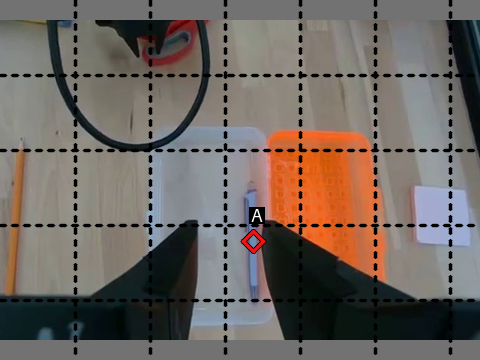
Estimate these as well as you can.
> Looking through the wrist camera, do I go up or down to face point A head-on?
Down
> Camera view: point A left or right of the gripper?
Right
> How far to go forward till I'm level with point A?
Approx. 8.4 inches
